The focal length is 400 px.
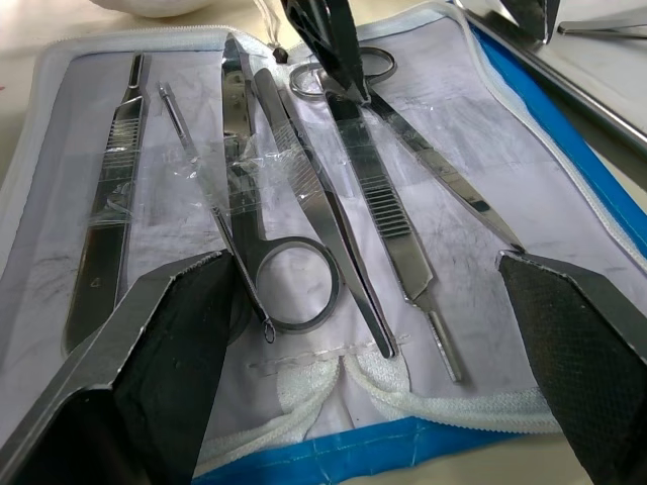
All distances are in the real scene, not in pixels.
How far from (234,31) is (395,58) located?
0.248ft

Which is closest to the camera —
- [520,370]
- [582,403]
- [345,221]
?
[582,403]

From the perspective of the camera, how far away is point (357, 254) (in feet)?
0.370

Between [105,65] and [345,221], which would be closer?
[345,221]

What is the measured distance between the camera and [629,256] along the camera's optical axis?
0.345ft

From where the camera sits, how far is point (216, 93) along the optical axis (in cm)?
15.9

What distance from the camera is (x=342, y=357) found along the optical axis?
0.096 meters

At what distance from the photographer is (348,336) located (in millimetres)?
100

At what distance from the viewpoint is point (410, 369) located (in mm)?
93

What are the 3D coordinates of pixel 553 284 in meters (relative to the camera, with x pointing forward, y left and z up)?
(0.077, -0.045, -0.009)

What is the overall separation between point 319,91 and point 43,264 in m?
0.112

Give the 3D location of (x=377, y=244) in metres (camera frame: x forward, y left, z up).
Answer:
(0.114, -0.016, -0.001)

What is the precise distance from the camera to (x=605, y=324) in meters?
0.063

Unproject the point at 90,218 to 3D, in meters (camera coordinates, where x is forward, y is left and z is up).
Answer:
(0.119, 0.069, 0.006)

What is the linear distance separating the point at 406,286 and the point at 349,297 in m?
0.016

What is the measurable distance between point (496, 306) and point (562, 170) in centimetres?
5.6

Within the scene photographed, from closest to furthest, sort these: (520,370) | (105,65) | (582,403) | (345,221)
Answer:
(582,403)
(520,370)
(345,221)
(105,65)

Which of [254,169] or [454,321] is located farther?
[254,169]

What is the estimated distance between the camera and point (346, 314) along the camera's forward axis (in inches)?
4.08

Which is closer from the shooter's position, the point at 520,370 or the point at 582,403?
the point at 582,403

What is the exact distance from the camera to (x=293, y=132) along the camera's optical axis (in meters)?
0.141

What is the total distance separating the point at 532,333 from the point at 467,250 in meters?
0.034

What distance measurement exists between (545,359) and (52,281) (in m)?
0.121
